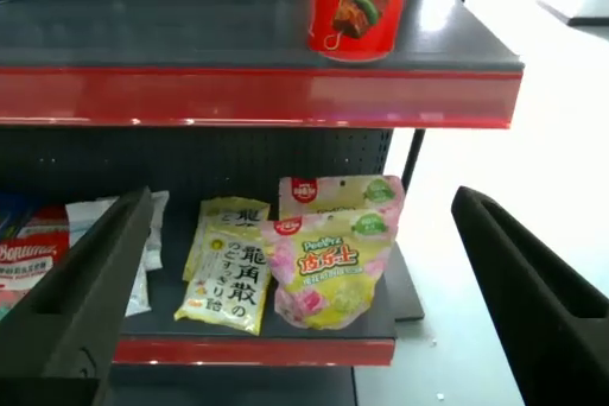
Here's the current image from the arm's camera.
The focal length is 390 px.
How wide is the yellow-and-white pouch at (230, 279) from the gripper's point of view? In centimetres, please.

11.8 centimetres

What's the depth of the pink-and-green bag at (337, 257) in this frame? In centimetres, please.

52.1 centimetres

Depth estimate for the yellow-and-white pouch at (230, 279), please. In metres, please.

0.632 metres

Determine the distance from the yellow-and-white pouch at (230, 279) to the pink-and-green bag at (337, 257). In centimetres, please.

19.5 centimetres

